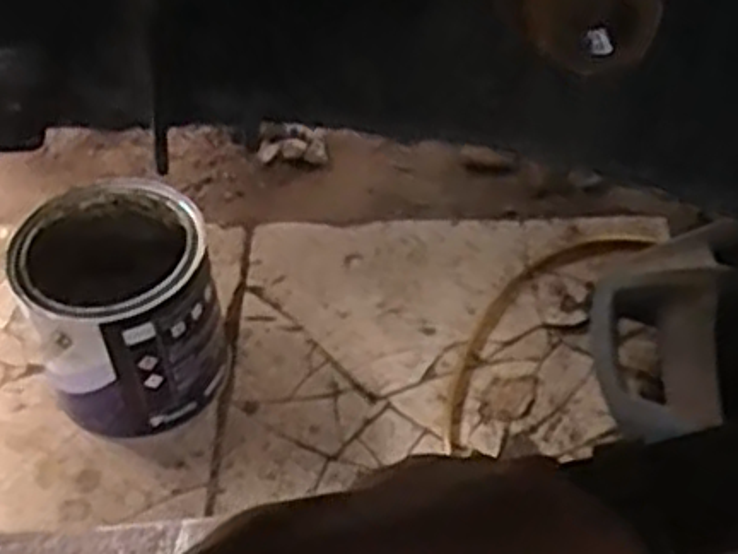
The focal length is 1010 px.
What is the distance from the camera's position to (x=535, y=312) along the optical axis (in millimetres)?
881

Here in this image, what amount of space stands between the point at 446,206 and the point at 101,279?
1.072 ft

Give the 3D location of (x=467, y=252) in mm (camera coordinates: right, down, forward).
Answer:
(89, -22, 921)

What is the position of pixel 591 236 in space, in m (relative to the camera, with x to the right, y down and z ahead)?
(0.202, -0.036, 0.922)

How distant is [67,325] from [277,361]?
20.3 cm

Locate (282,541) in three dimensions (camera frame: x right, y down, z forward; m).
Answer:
(-0.021, 0.064, 0.245)

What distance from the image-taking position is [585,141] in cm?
26.8

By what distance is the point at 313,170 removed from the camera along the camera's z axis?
39.90 inches

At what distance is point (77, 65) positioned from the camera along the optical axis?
9.44 inches

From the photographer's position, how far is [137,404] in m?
0.790

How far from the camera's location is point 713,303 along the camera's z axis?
2.588 feet

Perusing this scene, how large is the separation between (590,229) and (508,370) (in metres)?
0.169

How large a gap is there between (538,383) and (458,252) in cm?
14.9

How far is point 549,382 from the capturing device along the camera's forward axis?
844mm

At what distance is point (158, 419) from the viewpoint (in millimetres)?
810

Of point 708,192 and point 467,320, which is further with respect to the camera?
point 467,320

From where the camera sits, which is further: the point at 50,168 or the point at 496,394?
the point at 50,168

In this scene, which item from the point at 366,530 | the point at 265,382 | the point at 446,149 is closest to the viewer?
the point at 366,530

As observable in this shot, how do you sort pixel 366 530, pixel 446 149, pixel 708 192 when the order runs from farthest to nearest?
pixel 446 149 > pixel 708 192 > pixel 366 530

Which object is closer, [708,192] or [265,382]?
[708,192]

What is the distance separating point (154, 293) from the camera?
745 millimetres

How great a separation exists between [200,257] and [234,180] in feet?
0.871

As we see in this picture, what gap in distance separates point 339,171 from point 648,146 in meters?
0.741
